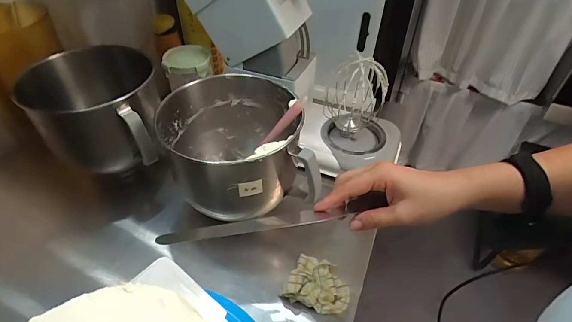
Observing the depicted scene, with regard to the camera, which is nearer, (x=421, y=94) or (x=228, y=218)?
(x=228, y=218)

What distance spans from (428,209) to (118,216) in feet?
2.59

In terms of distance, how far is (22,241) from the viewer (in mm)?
1515

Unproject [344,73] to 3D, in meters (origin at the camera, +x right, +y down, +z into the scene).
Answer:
(0.109, -0.163, 0.629)

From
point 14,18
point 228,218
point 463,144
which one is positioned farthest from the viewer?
point 463,144

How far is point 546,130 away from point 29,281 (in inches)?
84.10

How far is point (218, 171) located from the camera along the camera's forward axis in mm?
462

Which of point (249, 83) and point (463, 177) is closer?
point (463, 177)

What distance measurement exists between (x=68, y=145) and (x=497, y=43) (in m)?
1.32

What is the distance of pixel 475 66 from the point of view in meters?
1.23

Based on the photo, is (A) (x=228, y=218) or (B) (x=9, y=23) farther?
(B) (x=9, y=23)

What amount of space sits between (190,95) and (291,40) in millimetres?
213

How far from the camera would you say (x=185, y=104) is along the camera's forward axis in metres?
0.59

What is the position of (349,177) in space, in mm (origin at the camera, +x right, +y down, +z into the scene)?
(67, 18, 360)

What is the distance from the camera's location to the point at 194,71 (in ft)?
2.20

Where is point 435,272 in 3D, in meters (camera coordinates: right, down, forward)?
(0.603, 0.452, 1.365)

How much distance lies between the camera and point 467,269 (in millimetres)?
1374

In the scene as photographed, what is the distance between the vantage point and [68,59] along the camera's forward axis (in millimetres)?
595

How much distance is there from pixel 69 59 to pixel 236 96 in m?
0.30

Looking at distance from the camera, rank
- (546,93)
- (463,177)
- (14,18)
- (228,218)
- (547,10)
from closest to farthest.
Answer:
(463,177), (228,218), (14,18), (547,10), (546,93)

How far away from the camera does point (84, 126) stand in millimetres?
567

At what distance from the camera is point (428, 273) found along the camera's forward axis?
1.34 m

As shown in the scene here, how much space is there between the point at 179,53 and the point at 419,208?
54.4cm
